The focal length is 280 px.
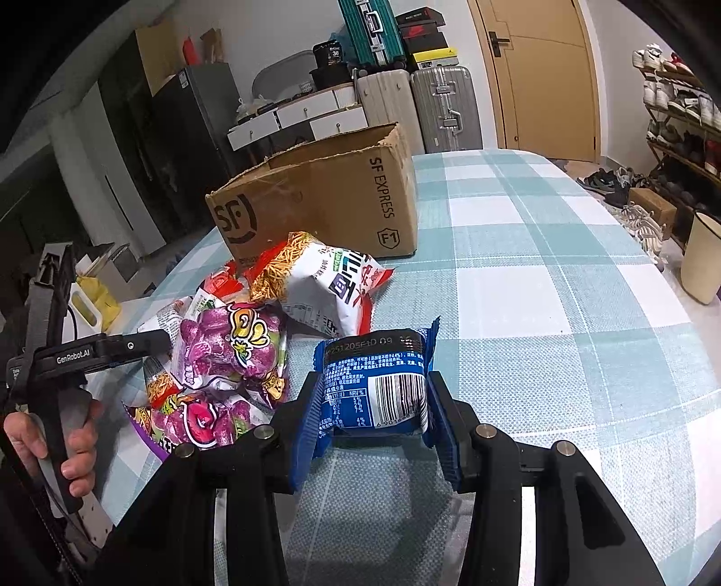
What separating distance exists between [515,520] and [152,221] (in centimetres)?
353.1

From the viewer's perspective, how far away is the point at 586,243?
205 millimetres

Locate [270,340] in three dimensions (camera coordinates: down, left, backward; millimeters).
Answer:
(18, 64, -163)

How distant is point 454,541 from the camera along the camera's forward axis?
88 millimetres

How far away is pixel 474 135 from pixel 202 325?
1.882 metres

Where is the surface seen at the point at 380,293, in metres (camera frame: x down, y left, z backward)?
(-0.015, -0.005, -0.222)

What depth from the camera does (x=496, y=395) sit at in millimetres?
137

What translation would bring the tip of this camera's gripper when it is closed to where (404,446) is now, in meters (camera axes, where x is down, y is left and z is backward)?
(0.033, -0.015, -0.001)

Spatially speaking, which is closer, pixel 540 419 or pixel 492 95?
pixel 540 419

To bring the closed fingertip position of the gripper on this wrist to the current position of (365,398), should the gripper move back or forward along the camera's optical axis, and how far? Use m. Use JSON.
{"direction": "back", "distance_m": 0.029}

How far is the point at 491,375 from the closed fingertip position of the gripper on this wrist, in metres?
0.069

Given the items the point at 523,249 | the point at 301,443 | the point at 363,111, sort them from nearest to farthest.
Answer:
the point at 301,443
the point at 523,249
the point at 363,111

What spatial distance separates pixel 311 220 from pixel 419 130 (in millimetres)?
1705

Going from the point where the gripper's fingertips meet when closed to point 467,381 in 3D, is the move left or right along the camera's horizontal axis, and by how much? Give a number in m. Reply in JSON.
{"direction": "right", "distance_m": 0.053}

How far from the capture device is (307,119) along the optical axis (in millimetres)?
1536

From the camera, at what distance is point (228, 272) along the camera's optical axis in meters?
0.284

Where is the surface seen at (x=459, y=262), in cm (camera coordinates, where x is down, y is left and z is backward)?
(-4.2, -7.4, -22.7)

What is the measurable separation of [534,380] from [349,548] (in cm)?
13.3

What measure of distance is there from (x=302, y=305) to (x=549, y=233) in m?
0.240

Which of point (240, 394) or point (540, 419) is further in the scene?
point (240, 394)

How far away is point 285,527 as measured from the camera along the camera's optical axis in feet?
0.349

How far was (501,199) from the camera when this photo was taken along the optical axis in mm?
295

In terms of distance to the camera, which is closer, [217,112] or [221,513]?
[221,513]

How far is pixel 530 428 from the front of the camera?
0.117 m

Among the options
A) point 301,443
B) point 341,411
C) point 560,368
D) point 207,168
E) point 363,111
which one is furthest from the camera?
point 207,168

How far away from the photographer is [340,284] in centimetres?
16.7

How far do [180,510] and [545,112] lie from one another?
9.037 ft
